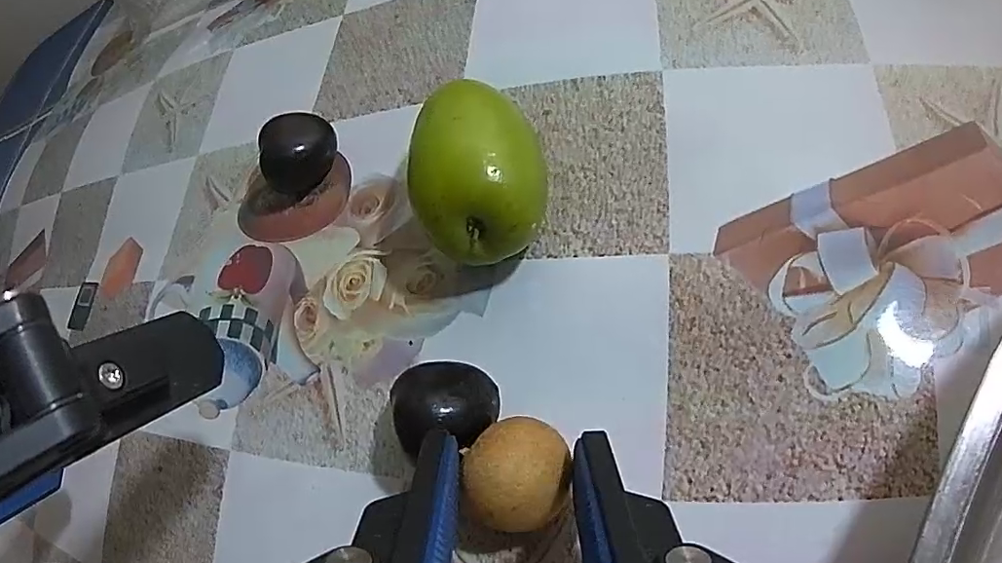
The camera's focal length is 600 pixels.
Q1. The small round tan fruit located at x=520, y=460 doesn't move. Which direction in the frame, up or down, does the green fruit located at x=476, y=173 have to travel to reach it? Return JSON.
A1. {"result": "down"}

Q2. In terms of width, is the green fruit located at x=476, y=173 larger than 7 cm? Return JSON.
A2. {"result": false}

